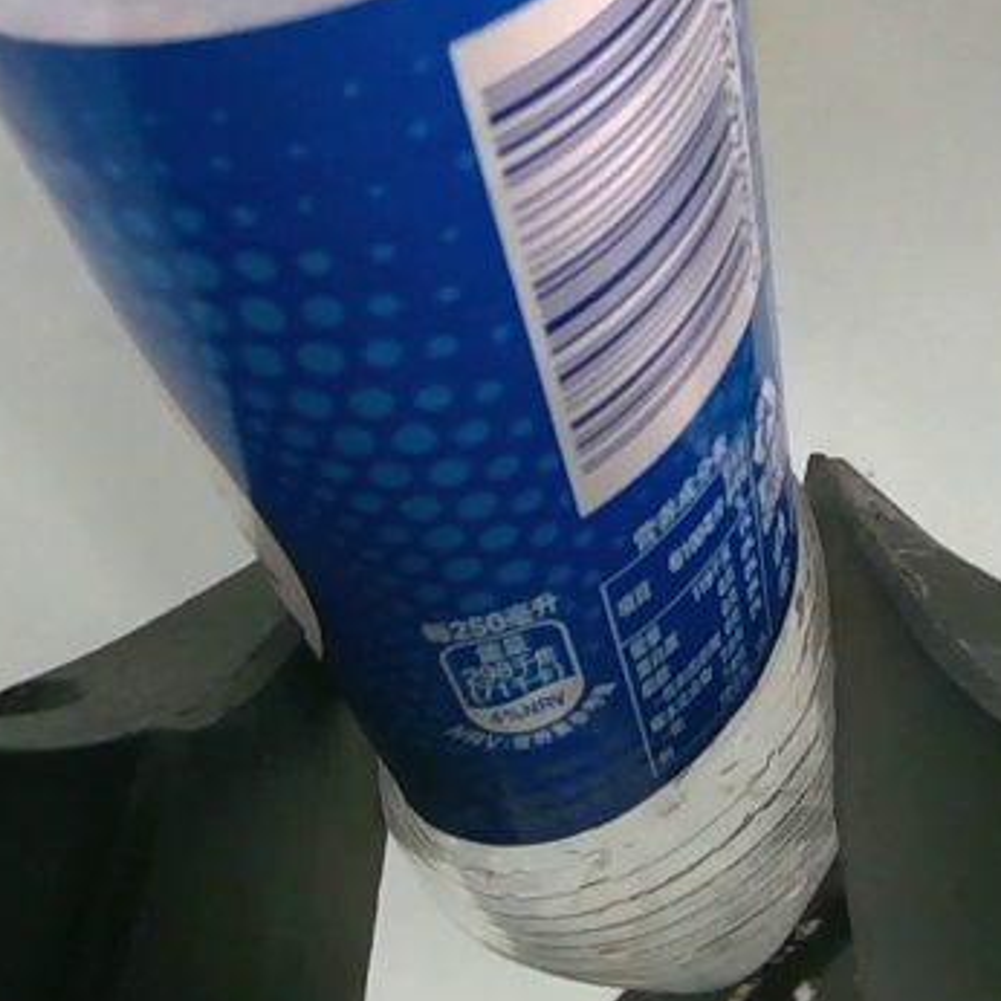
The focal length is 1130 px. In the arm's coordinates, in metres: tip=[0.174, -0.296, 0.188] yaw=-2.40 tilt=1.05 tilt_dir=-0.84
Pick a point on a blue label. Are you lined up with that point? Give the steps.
Blue label: at (426, 238)
Going straight down, the gripper lands at: (617, 481)
Offset right in the picture ~ -0.010 m
Offset up in the picture ~ 0.009 m
Picture right, in the arm's axes = (cos(yaw), sin(yaw)) = (cos(-2.40), sin(-2.40)) = (-0.737, -0.675)
Picture up, in the arm's axes = (-sin(yaw), cos(yaw)) = (0.675, -0.737)
Move = offset right * picture right + offset up * picture up = -0.010 * (-0.737, -0.675) + 0.009 * (0.675, -0.737) = (0.013, 0.000) m
New position = tip + move = (0.174, -0.296) + (0.013, 0.000) = (0.187, -0.296) m
Distance to move = sqrt(0.013**2 + 0.000**2) = 0.013 m
Lined up (within 0.02 m)? 0.013 < 0.02, so yes
